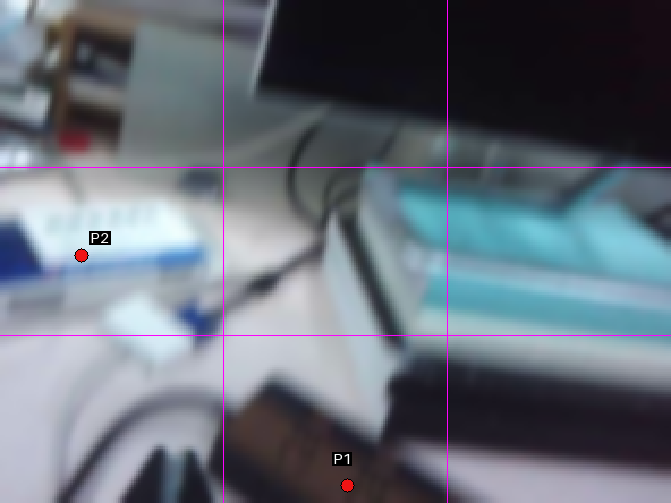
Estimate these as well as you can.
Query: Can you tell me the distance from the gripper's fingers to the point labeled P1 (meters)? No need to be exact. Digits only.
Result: 0.30
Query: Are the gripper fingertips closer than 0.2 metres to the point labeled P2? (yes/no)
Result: No.
